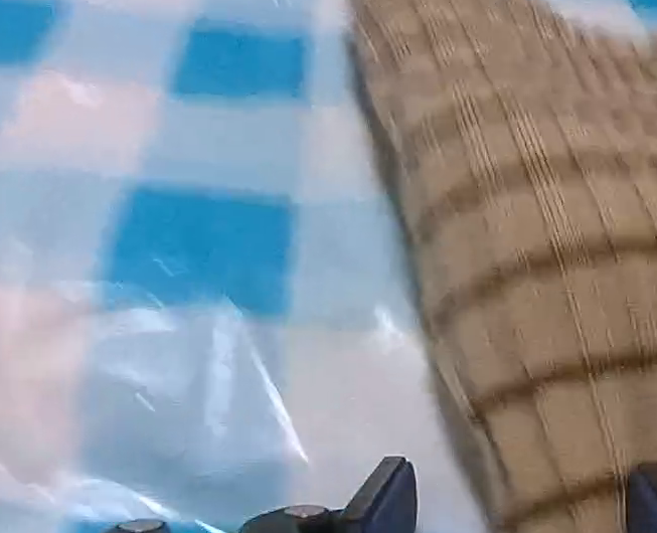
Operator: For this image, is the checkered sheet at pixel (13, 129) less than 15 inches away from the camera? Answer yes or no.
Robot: Yes.
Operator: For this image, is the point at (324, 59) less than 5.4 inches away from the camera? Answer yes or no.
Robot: No.
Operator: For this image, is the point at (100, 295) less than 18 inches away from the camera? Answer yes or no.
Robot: Yes.
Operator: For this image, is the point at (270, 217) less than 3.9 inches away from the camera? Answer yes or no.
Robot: No.
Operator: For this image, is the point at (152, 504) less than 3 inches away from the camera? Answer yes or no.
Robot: No.
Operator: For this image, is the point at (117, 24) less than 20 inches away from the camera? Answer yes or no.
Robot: Yes.
